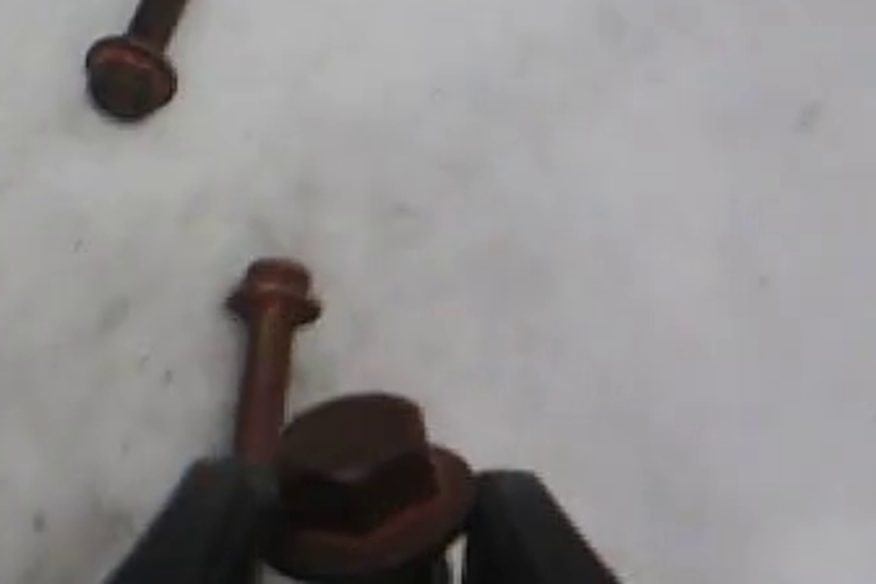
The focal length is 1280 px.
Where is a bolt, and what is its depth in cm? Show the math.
Pixel: (275, 301)
Edge pixels: (235, 433), (289, 259)
Size in pixels = √((289 - 235)² + (433 - 259)²) = 182 px
True size ≈ 4.0 cm
Distance from the camera = focal length · true size / size in pixels = 1280 · 4.0 / 182 = 28.1 cm
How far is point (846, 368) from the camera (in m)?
0.351
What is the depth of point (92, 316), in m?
0.271
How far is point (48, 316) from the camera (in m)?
0.268
